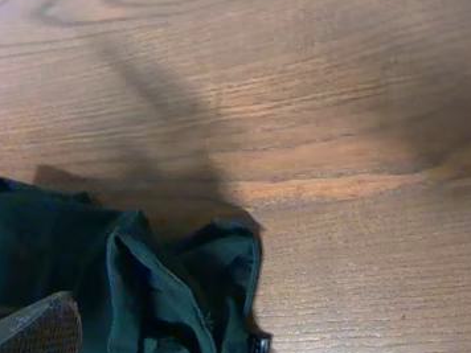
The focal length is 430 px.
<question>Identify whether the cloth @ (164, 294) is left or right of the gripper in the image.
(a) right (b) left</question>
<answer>(b)</answer>
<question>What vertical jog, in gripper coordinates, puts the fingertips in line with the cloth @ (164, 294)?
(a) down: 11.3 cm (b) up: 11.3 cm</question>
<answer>(a)</answer>
